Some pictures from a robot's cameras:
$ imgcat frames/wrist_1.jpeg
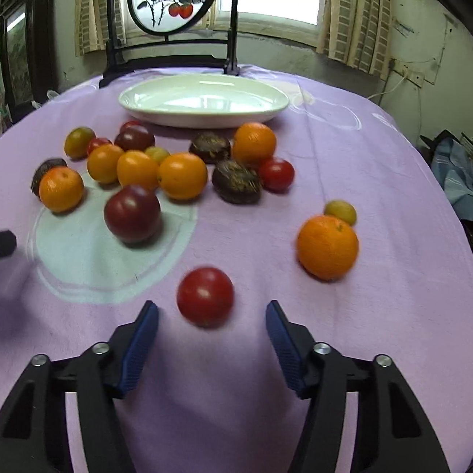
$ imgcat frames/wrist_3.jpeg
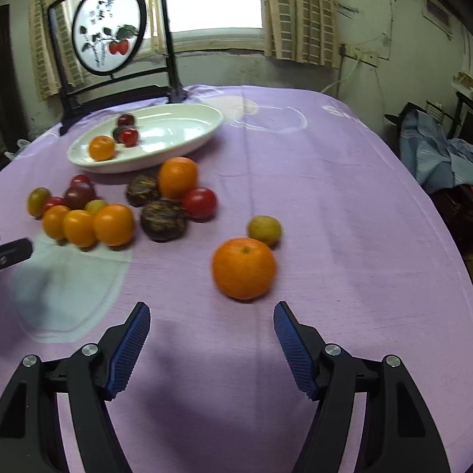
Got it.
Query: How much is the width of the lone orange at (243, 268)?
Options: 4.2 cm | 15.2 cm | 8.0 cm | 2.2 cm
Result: 4.2 cm
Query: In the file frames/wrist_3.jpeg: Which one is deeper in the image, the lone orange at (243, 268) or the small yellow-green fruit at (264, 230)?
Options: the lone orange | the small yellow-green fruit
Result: the small yellow-green fruit
